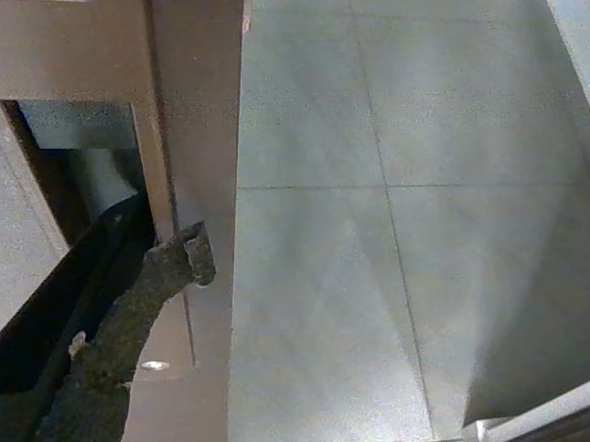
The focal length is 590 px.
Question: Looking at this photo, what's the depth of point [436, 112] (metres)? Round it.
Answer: Estimated at 1.50 metres.

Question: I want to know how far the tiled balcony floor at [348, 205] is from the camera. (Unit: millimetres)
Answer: Roughly 1371 millimetres.

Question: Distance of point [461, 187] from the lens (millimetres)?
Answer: Roughly 1424 millimetres.

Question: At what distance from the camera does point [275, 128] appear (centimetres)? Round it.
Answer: Close to 143 centimetres.

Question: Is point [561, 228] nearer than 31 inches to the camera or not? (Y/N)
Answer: N

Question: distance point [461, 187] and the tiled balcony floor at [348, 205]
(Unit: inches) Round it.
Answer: Straight line: 11 inches.

